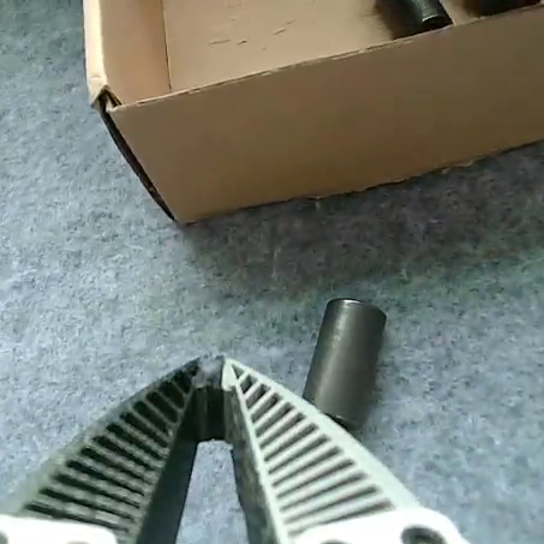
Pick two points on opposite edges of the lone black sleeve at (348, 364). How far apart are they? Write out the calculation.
Actual size ~ 1.7 cm
Edge pixels: (314, 355), (375, 371)
Apparent size = sqrt((375 - 314)**2 + (371 - 355)**2) = 63 px
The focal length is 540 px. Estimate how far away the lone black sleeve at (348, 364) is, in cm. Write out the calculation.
Distance = focal length * actual size / apparent size = 540 * 1.7 / 63 = 14.6 cm
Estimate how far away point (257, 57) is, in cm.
20.0
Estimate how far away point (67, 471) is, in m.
0.088
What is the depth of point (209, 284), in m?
0.170
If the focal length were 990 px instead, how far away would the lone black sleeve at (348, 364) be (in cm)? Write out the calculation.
Distance = focal length * actual size / apparent size = 990 * 1.7 / 63 = 26.7 cm
